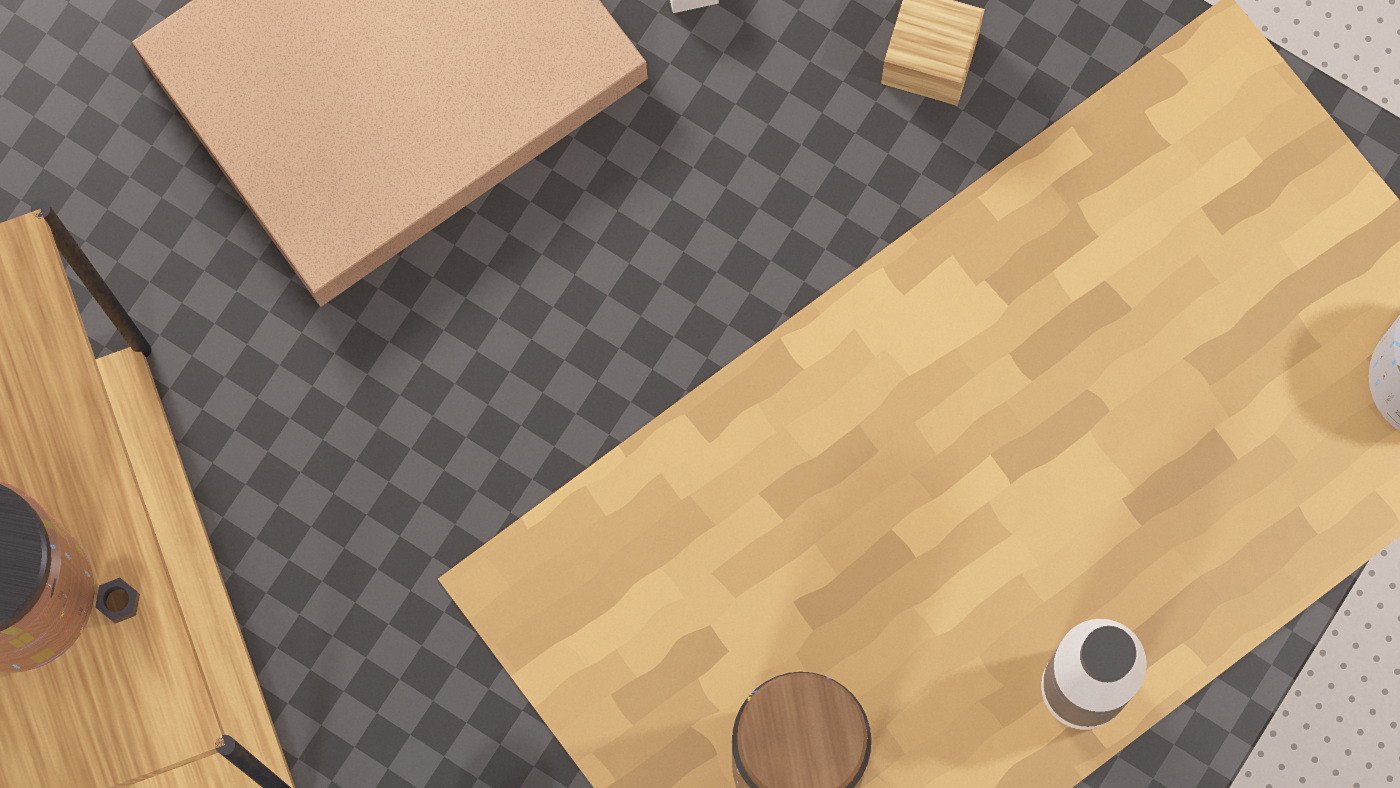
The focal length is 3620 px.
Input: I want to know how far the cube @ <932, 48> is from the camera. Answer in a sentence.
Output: The camera is 217 cm from the cube @ <932, 48>.
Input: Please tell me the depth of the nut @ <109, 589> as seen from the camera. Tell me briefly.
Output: Approximately 181 cm.
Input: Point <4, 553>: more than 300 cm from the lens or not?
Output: No.
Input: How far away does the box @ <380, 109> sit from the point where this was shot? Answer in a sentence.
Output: It's about 218 cm away.
